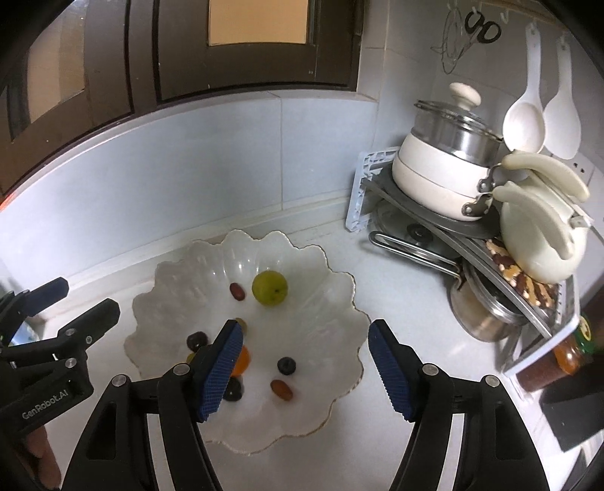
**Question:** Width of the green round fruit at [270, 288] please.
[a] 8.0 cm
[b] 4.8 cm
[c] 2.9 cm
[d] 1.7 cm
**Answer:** b

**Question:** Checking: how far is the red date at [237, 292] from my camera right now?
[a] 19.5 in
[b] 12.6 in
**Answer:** b

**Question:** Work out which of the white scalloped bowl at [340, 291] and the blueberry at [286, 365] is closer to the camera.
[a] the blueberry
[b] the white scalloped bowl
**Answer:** a

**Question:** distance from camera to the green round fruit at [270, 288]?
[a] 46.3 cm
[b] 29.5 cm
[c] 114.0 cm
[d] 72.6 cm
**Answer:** b

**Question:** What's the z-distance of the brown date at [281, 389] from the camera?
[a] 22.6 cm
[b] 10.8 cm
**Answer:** a

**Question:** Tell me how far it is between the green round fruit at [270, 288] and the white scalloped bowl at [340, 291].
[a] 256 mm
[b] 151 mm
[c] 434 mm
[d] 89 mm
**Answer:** d

